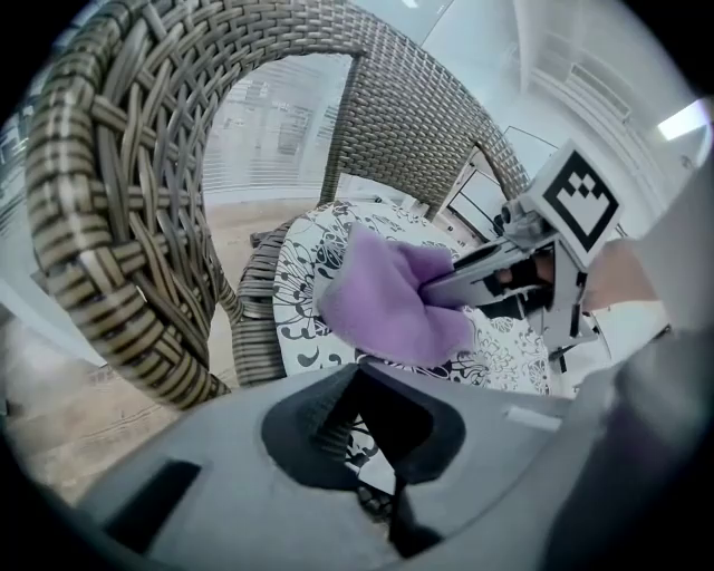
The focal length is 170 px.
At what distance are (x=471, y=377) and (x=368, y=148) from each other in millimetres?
322

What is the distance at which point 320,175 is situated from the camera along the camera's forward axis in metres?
0.991

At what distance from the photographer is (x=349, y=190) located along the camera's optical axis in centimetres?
117.7

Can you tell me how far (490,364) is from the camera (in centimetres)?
15.1

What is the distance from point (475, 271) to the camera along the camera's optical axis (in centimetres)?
12.1

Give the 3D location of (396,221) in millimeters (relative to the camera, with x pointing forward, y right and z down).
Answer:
(288, 69, -109)

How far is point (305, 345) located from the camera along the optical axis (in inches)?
3.65

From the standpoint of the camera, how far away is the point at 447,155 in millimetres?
255

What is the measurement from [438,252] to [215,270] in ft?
0.603

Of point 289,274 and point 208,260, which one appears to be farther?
point 289,274

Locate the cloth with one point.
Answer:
(391, 302)

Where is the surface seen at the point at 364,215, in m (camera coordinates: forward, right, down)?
(0.240, 0.010, -0.099)

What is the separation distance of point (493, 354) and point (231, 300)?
0.876 feet

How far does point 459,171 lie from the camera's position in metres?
0.278

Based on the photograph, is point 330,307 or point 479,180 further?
point 479,180

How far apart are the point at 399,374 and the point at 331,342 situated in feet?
0.147

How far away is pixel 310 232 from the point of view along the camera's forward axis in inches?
6.25

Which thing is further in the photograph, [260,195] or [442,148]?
[260,195]
